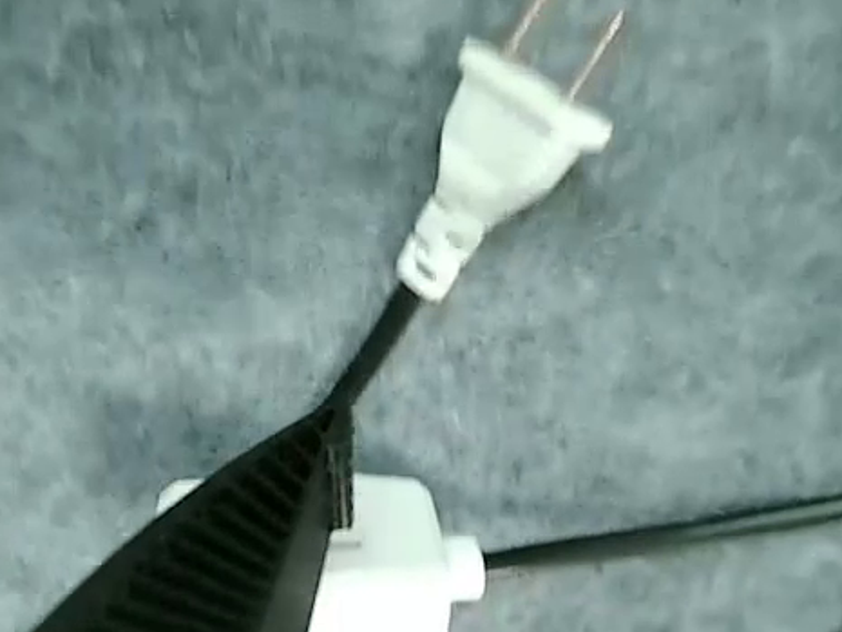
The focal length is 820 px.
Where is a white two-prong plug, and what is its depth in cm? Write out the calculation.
Position in the image: (518, 131)
Endpoints: (444, 125), (572, 163)
Apparent size = √((572 - 444)² + (163 - 125)²) = 134 px
Actual size ≈ 2.1 cm
Depth = focal length × actual size / apparent size = 820 × 2.1 / 134 = 12.9 cm
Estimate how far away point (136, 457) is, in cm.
15.4
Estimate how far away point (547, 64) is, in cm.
12.9
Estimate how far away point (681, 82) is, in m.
0.13
